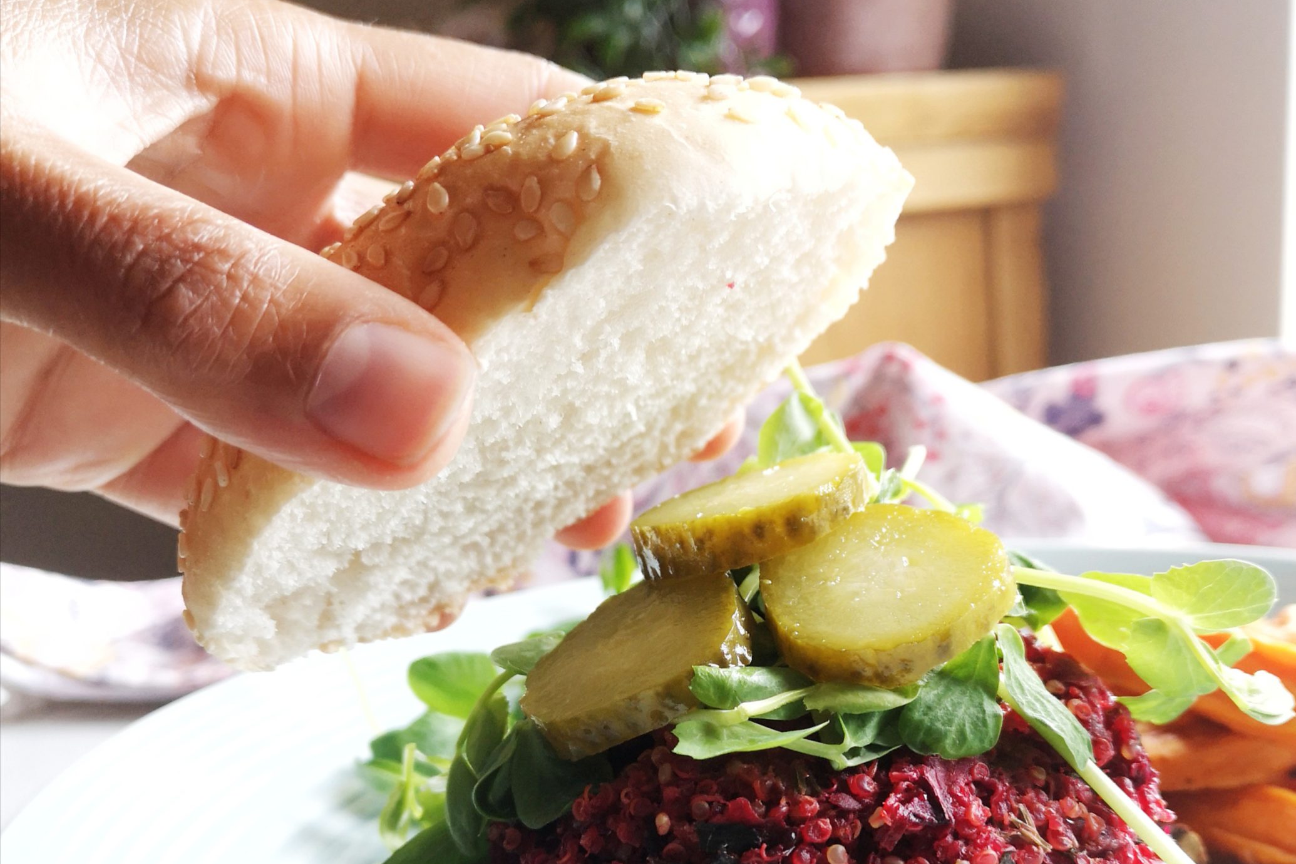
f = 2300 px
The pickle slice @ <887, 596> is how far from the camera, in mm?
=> 290 millimeters
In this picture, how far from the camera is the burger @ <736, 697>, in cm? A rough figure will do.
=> 28 centimeters
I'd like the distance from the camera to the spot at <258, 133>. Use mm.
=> 387 millimeters
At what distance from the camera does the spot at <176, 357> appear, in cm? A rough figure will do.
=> 26 centimeters
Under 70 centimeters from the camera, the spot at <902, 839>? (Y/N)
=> Y
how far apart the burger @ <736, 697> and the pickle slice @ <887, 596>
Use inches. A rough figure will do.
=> 1 inch
